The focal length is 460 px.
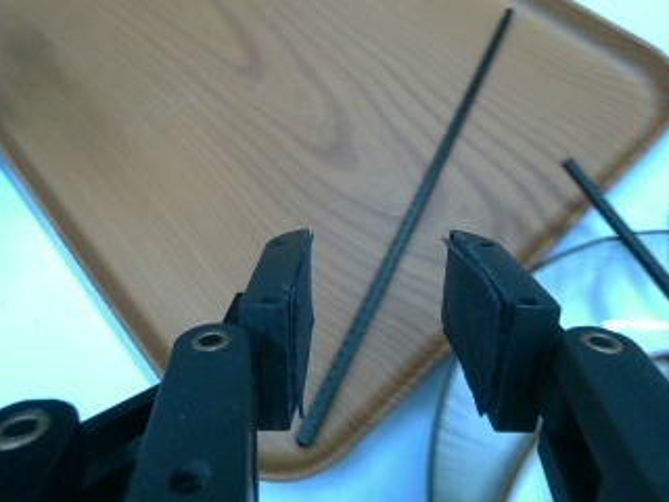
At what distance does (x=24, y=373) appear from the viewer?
0.600 feet

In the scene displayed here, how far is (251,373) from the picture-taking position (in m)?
0.067

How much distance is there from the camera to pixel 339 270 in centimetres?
19.0

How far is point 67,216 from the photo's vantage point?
209mm

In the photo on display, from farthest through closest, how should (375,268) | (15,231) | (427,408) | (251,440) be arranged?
(15,231), (375,268), (427,408), (251,440)

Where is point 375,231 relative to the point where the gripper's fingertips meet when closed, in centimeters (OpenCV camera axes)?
(0.7, -1.7, 8.4)

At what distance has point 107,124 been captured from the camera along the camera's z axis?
0.230 meters

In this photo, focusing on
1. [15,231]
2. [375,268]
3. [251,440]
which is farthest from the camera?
[15,231]

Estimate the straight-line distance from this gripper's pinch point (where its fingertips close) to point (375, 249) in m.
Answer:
0.081

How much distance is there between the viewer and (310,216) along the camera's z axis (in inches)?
7.92

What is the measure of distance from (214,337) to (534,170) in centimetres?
17.7

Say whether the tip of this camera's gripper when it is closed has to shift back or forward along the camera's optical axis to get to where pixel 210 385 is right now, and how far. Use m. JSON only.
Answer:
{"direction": "back", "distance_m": 0.050}

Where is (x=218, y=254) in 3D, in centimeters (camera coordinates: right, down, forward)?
(-5.0, 0.1, 19.7)

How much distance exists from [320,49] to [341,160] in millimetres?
73

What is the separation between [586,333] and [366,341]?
0.110 metres

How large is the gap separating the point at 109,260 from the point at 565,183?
0.669ft

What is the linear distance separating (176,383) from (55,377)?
0.152 metres

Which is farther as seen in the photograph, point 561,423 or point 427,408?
point 427,408

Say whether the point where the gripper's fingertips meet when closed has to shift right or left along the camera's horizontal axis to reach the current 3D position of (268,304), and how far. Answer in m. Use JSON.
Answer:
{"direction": "left", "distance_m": 0.021}

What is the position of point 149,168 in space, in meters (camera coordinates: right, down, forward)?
(-0.088, -0.040, 0.218)

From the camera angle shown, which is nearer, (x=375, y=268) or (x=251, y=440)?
(x=251, y=440)

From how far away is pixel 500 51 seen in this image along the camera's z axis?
23.3cm

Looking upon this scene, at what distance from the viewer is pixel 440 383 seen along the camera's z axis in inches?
6.71

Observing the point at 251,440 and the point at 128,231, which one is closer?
the point at 251,440

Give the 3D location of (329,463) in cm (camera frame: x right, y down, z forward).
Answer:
(-0.2, 7.1, 15.1)

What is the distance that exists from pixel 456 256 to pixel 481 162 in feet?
0.405

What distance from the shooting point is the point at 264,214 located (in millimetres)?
203
